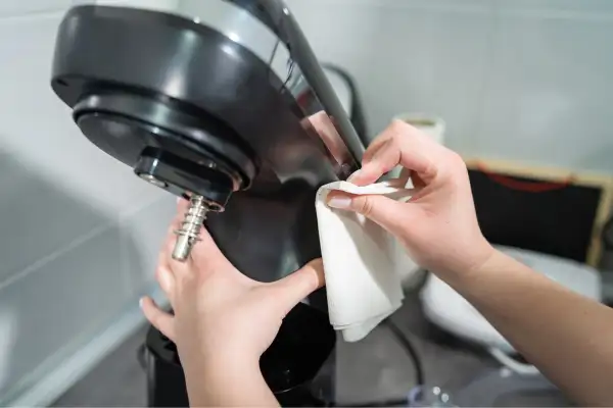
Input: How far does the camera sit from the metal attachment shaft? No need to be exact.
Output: 0.81 m.
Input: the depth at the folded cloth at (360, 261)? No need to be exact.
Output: 0.92 m.
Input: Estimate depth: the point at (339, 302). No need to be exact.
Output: 0.90 m.
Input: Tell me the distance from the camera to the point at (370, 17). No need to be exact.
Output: 1.34 m.
